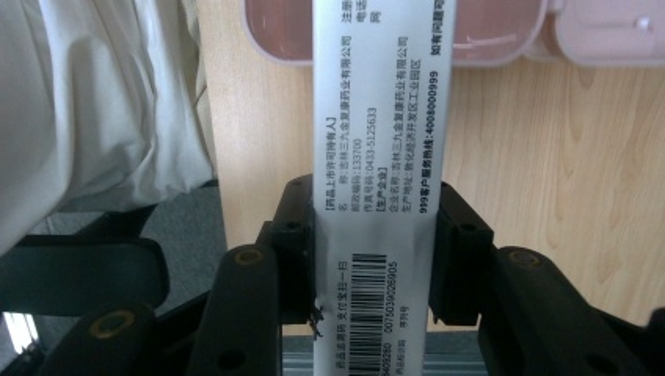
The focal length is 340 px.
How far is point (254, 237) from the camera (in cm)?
35.5
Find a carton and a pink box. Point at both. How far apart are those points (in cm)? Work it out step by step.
Carton: pixel (378, 157), depth ≈ 7.9 cm
Pink box: pixel (485, 39), depth ≈ 29.5 cm
Offset across the image ≈ 17.3 cm
Depth offset = 29.5 - 7.9 = 21.6 cm
Distance = √(offset across the image² + depth offset²) = √(17.3² + 21.6²) = 27.7 cm
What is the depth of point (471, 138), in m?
0.33
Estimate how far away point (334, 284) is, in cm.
8.7
